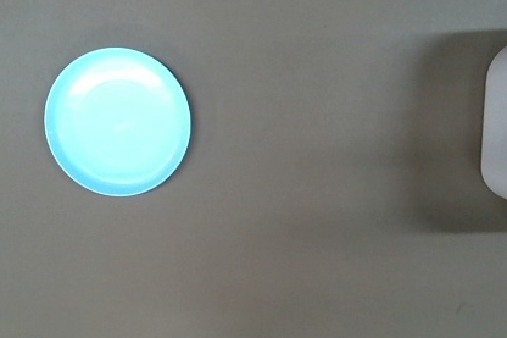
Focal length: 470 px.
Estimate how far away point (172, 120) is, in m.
0.60
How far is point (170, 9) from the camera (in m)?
0.58
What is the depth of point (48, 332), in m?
0.67
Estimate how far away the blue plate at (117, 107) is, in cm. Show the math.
Real span ~ 18.4 cm
Edge pixels: (118, 48), (118, 195)
Span in pixels = 195 - 48 = 147 px
Distance from the camera = focal length * real span / span in pixels = 470 * 18.4 / 147 = 58.8 cm
